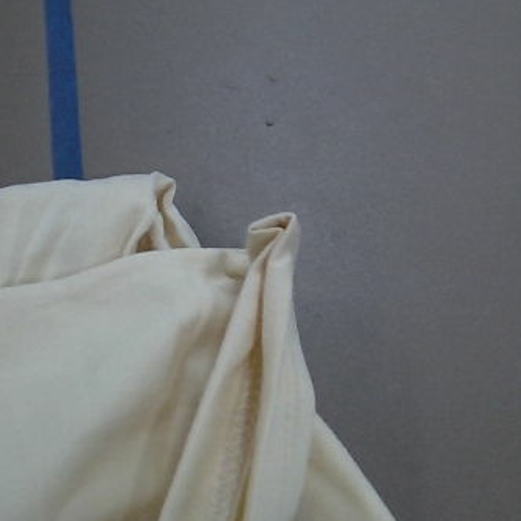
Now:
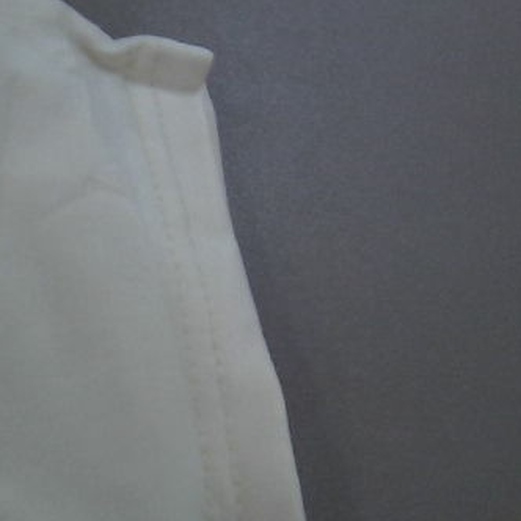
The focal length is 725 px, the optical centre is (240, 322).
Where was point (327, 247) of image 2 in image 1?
[481, 389]
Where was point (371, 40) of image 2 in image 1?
[477, 215]
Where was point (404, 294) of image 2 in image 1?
out of view
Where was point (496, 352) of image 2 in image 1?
out of view
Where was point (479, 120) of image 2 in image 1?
out of view
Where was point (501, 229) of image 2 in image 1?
out of view
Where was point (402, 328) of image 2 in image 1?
out of view
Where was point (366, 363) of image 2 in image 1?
out of view
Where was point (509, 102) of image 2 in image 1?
out of view
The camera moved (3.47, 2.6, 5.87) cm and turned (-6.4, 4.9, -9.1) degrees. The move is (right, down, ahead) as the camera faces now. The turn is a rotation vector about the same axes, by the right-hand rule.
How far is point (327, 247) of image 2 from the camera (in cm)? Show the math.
Match in image 1: (481, 389)
Lens distortion: small
Without the rotation = (481, 389) rotated by (6.4, -4.9, 9.1) degrees = (406, 339)
Shift in y = 339 − 247 = 92 px
Pixels from centre = 339 − 322 = 17 px
Depth = (focal length × move down − pixels from centre × move ahead) / shift = (725 × 2.6 − 17 × 5.87) / 92 = (1885 − 99.79) / 92 = 1785.21 / 92 = 19.4 cm
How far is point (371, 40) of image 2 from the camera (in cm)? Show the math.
Match in image 1: (477, 215)
Lens distortion: small
Without the rotation = (477, 215) rotated by (6.4, -4.9, 9.1) degrees = (434, 169)
Shift in y = 169 − 40 = 129 px
Pixels from centre = 169 − 322 = -153 px
Depth = (focal length × move down − pixels from centre × move ahead) / shift = (725 × 2.6 − (-153) × 5.87) / 129 = (1885 − (-898.11)) / 129 = 2783.11 / 129 = 21.6 cm
